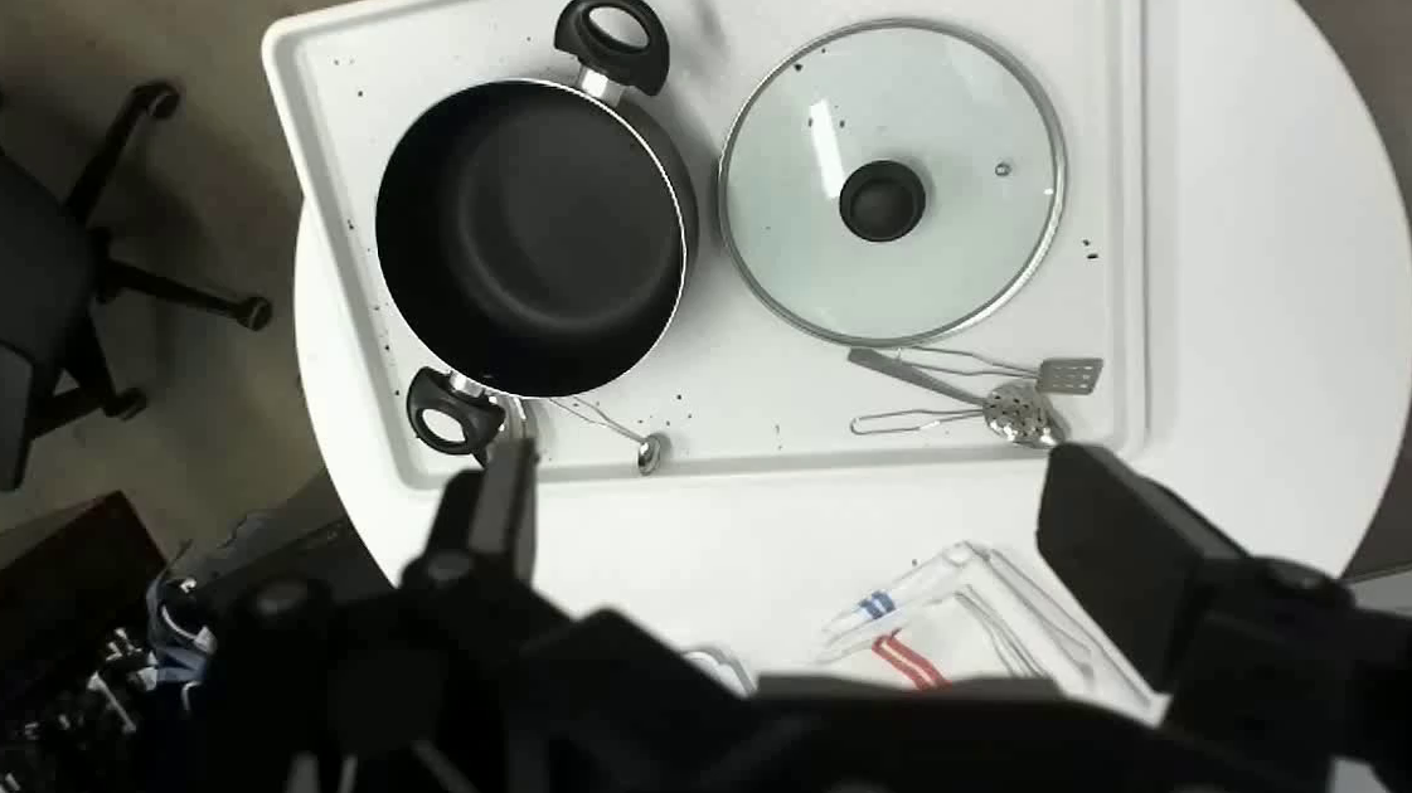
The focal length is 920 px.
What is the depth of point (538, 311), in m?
0.826
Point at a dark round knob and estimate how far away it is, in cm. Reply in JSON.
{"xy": [881, 195], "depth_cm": 64.3}
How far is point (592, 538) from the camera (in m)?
0.908
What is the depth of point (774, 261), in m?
0.749
